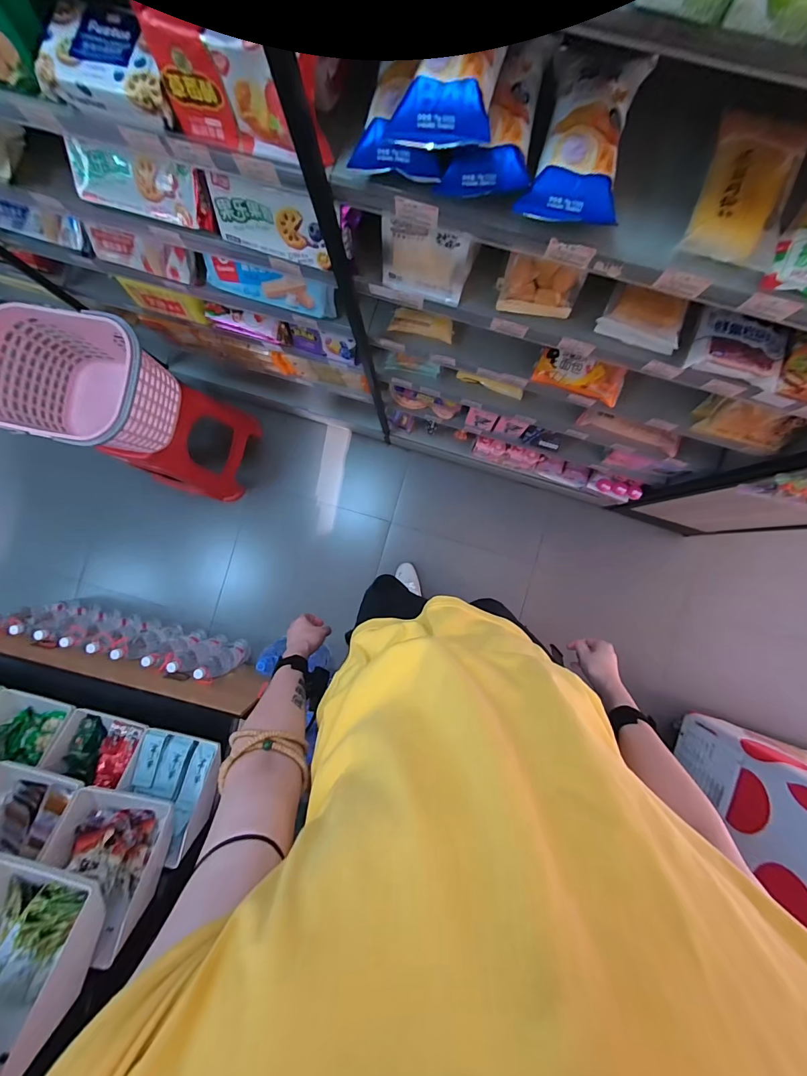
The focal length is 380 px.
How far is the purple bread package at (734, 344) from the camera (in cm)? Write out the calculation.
Endpoints: (693, 337), (783, 361)
Actual size ≈ 14.4 cm
Size in pixels = √((783 - 693)² + (361 - 337)²) = 93 px
Depth = focal length × actual size / size in pixels = 380 × 14.4 / 93 = 58.8 cm
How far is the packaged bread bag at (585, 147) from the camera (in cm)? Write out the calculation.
Endpoints: (606, 52), (563, 223)
Actual size ≈ 19.2 cm
Size in pixels = √((606 - 563)² + (223 - 52)²) = 176 px
Depth = focal length × actual size / size in pixels = 380 × 19.2 / 176 = 41.5 cm
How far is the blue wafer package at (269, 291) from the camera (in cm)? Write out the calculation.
Endpoints: (206, 271), (336, 305)
Actual size ≈ 27.5 cm
Size in pixels = √((336 - 206)² + (305 - 271)²) = 134 px
Depth = focal length × actual size / size in pixels = 380 × 27.5 / 134 = 78.0 cm
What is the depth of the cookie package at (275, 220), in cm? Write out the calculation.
Endpoints: (206, 171), (329, 269)
Actual size ≈ 25.3 cm
Size in pixels = √((329 - 206)² + (269 - 171)²) = 157 px
Depth = focal length × actual size / size in pixels = 380 × 25.3 / 157 = 61.2 cm
